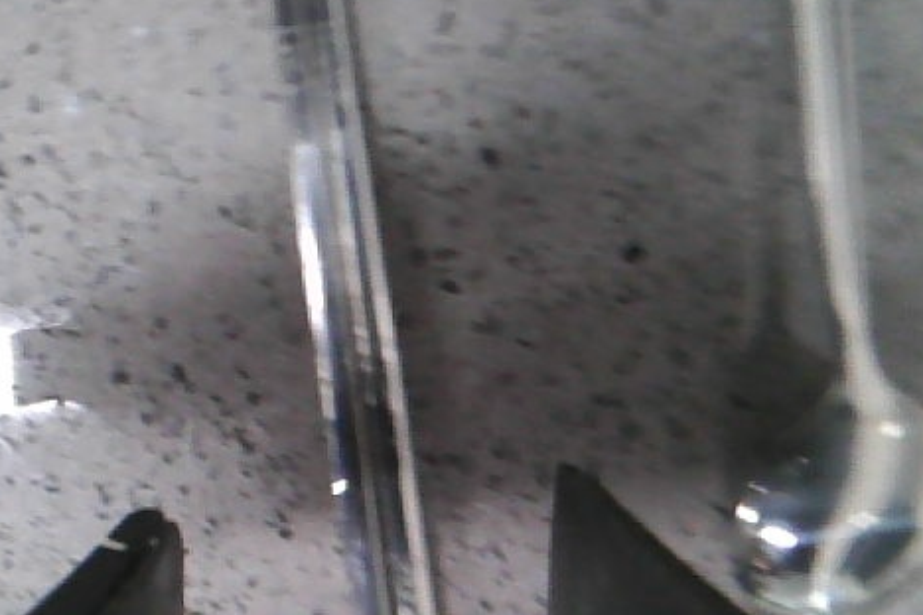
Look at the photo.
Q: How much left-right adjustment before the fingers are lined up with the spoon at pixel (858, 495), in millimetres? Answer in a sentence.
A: It comes to 81 mm right.
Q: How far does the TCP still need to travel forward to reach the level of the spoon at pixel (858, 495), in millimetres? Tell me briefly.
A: Roughly 45 mm ahead of the tips.
